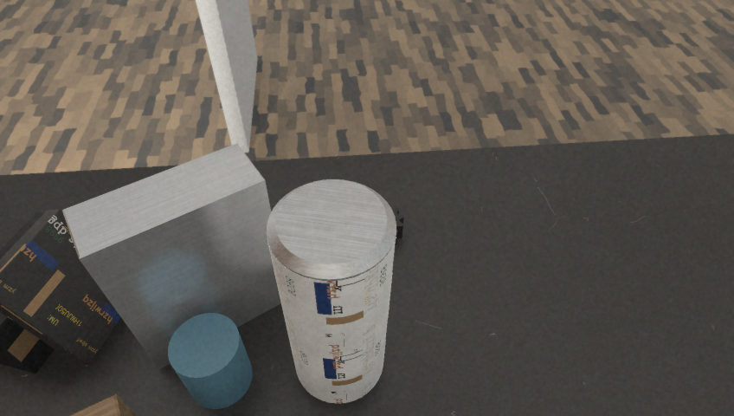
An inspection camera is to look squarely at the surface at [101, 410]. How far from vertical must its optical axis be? 0°.
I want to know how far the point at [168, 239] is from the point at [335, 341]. 92mm.
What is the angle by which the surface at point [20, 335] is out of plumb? 0°.
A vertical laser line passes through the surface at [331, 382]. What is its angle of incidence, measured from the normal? 90°.
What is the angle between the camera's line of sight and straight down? 42°.
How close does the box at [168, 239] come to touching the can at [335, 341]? 29mm.
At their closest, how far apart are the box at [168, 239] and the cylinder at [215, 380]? 6mm.
